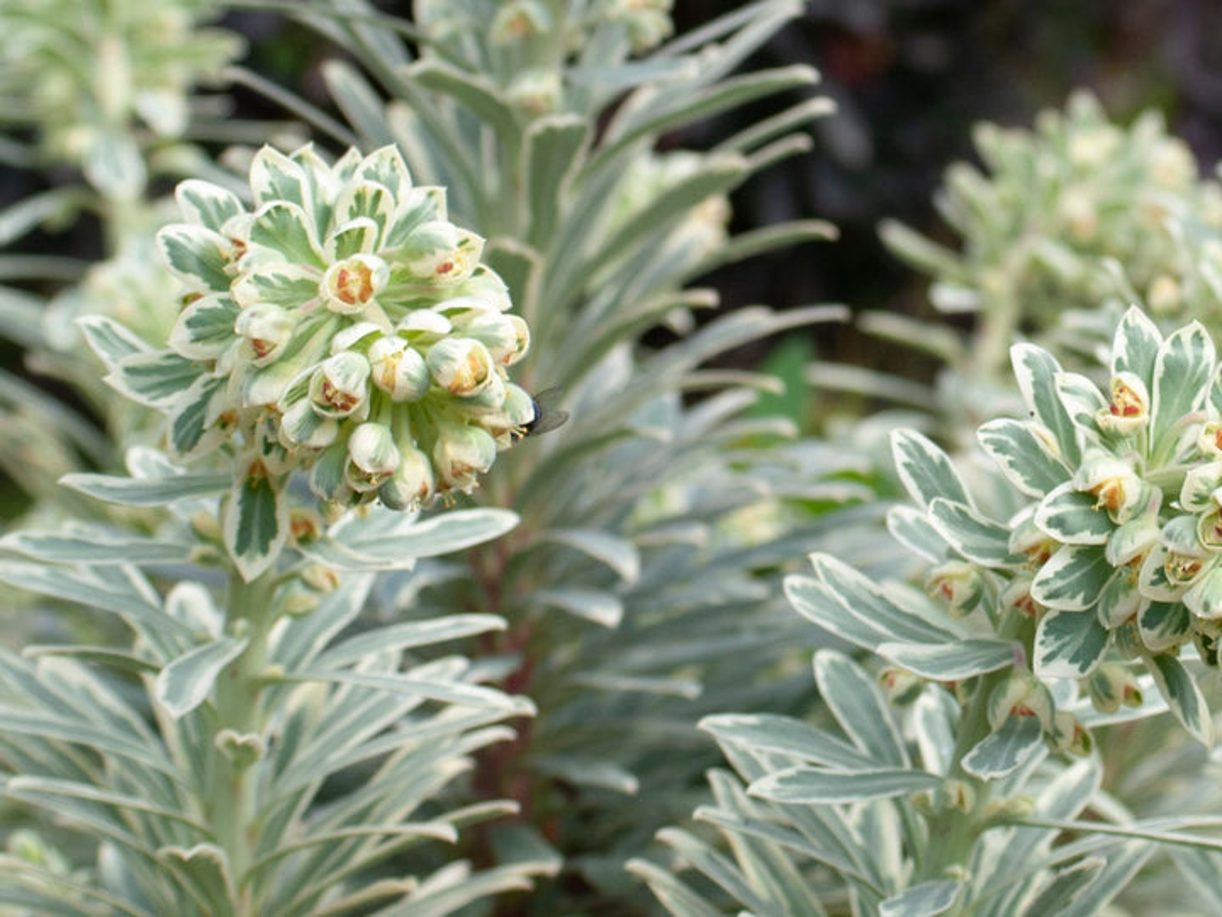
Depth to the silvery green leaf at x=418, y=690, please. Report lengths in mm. Depth: 462 millimeters.
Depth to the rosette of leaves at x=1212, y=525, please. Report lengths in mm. Depth: 408 millimeters.
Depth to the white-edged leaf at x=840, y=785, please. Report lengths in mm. Depth: 459 millimeters.
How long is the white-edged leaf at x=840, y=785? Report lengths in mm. It's about 40 millimeters long.
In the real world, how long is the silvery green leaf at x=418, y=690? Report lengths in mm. About 55 millimeters.
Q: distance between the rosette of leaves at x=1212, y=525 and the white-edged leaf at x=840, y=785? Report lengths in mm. About 101 millimeters apart.
